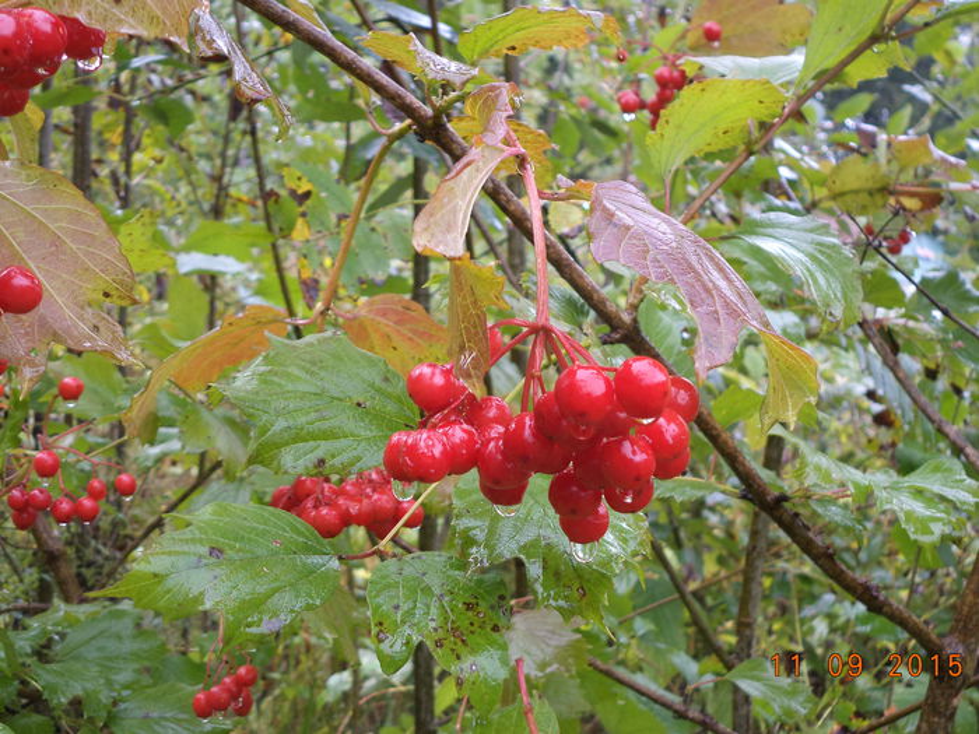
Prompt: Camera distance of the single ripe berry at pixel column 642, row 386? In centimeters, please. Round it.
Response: ~17 cm

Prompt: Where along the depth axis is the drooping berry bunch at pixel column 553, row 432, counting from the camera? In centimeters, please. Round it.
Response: ~18 cm

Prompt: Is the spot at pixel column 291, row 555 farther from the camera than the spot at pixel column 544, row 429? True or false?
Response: true

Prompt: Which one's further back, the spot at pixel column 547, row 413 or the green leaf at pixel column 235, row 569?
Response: the green leaf at pixel column 235, row 569

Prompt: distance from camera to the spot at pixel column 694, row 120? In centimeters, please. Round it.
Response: ~28 cm

